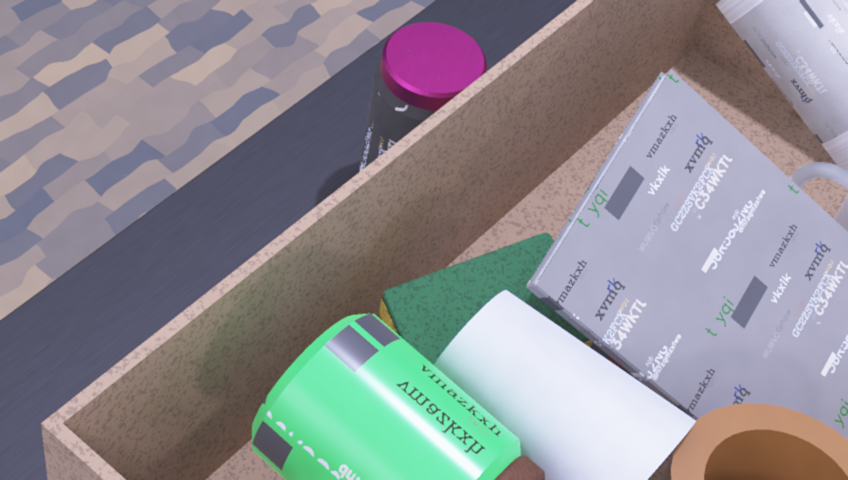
what is distance of the cup at pixel [561, 396] to the camera
A rough figure will do. Answer in a sentence. Answer: The range from the camera to the cup at pixel [561, 396] is 698 millimetres.
What is the distance between the camera and the point at [654, 476]? A rough figure will do. Answer in a sentence. Answer: Measured from the camera, the point at [654, 476] is 858 millimetres away.
Which is the more faraway one, the point at [518, 78] or the point at [836, 187]? Answer in a sentence. Answer: Comparing the point at [836, 187] and the point at [518, 78], the more distant object is the point at [836, 187].
What is the depth value of the point at [477, 379]? A rough figure will do. Answer in a sentence. Answer: The z-distance from the camera to the point at [477, 379] is 709 millimetres.
